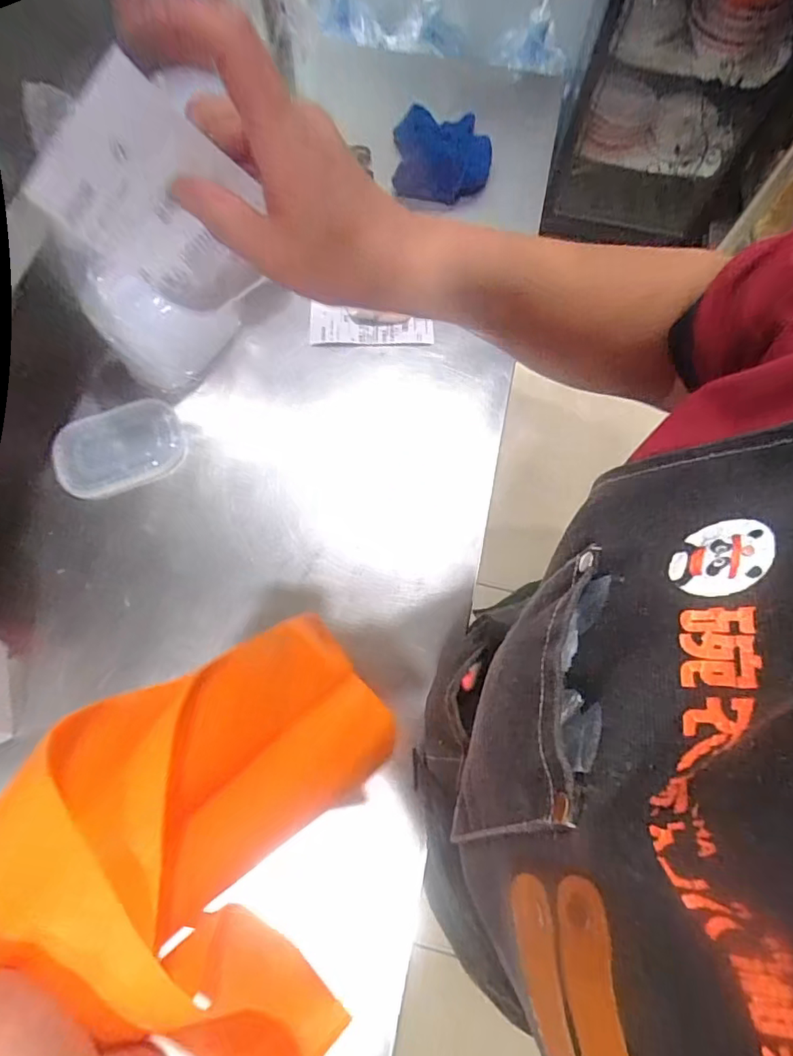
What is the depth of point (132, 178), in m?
0.243
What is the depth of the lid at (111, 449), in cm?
59.0
